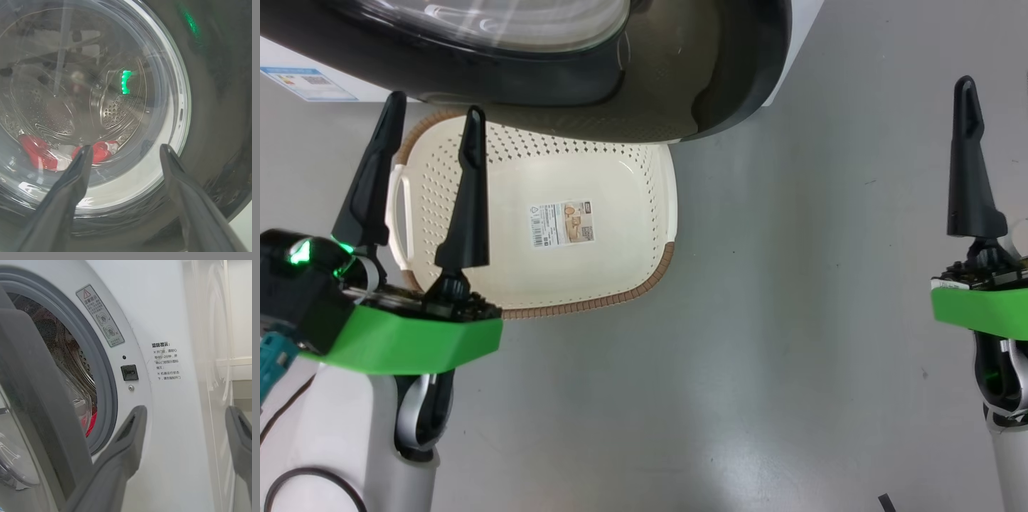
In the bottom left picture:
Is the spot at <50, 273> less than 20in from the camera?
yes
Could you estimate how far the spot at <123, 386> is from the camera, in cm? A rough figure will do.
33
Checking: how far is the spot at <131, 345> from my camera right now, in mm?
295
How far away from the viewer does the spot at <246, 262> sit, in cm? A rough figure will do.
96
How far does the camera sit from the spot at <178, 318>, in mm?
234
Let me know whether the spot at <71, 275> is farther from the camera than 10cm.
yes
